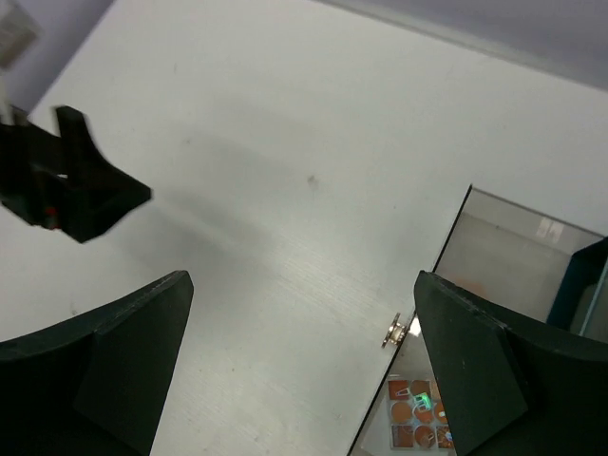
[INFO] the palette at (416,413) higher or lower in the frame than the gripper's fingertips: Lower
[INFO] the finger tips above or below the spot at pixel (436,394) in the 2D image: Above
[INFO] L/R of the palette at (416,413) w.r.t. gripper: Right
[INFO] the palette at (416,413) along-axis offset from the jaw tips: 1 inch
